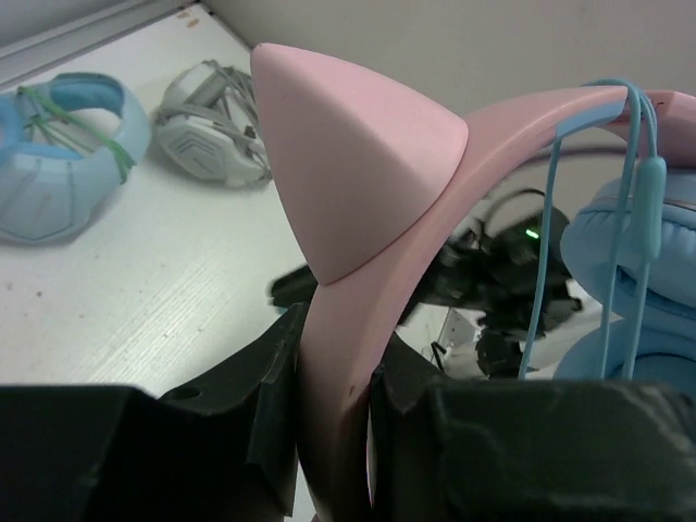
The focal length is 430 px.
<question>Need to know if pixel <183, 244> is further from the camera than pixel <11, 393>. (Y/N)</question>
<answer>Y</answer>
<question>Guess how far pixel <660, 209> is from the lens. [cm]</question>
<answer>About 12.7 cm</answer>
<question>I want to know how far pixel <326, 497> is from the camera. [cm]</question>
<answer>About 9.8 cm</answer>
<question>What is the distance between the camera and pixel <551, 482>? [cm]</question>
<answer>About 2.9 cm</answer>
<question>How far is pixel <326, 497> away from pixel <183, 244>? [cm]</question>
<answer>About 51.4 cm</answer>
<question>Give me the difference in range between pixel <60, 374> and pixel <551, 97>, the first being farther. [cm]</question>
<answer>About 34.1 cm</answer>
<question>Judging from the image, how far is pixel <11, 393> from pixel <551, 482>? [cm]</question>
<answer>About 4.2 cm</answer>
